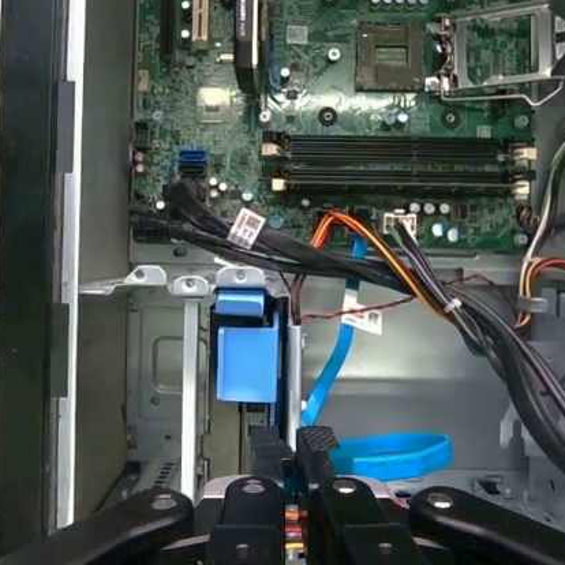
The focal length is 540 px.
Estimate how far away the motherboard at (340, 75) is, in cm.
32.6
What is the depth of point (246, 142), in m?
0.339
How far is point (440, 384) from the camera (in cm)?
34.9
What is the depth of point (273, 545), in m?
0.090
